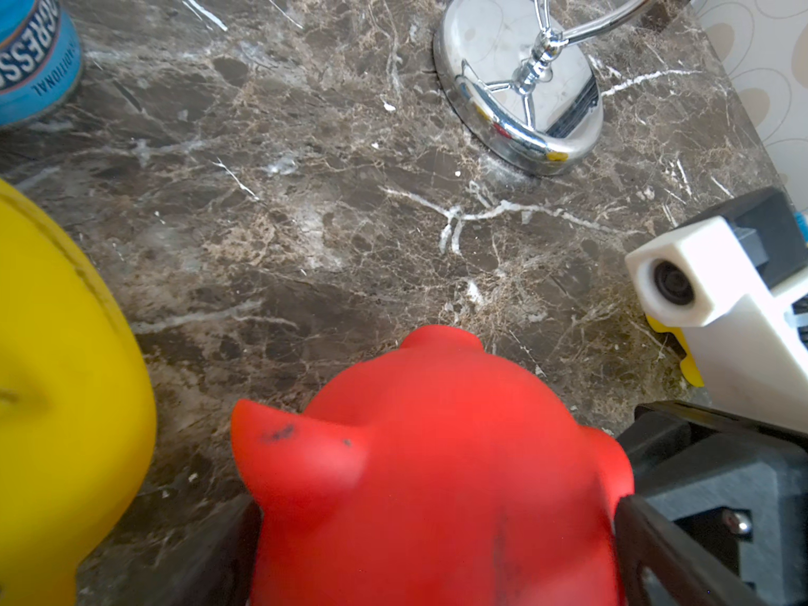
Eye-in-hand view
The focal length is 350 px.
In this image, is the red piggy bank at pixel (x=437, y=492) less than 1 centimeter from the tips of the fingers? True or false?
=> false
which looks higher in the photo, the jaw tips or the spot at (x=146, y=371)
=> the spot at (x=146, y=371)
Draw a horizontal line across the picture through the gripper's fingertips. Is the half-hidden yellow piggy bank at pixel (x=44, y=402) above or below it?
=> above
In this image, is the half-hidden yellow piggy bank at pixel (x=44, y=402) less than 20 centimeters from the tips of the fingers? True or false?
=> true
